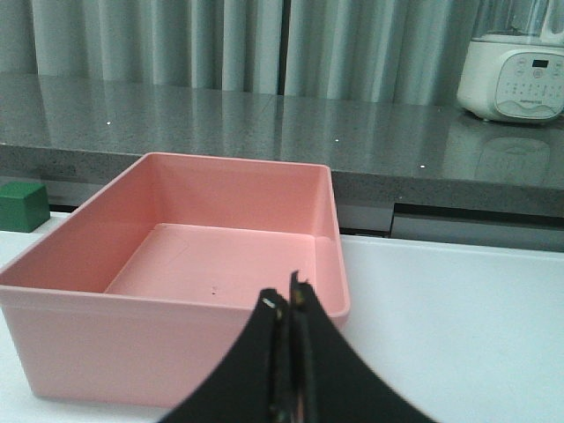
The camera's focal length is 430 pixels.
Of the surface at (123, 138) and the surface at (290, 51), the camera is farther from the surface at (290, 51).
Of the surface at (368, 170) and the surface at (454, 54), the camera is farther from the surface at (454, 54).
Of the surface at (129, 216) and the surface at (461, 15), the camera is farther from the surface at (461, 15).
The distance between the camera and the surface at (339, 154) comes out to 65 centimetres.
Measured point to point, the surface at (454, 54) and the surface at (368, 170) are 72 centimetres apart.
Taking depth into account, the surface at (290, 51) and the surface at (123, 138) are 62 centimetres apart.
The distance of the surface at (461, 15) from the surface at (129, 216) is about 99 centimetres.
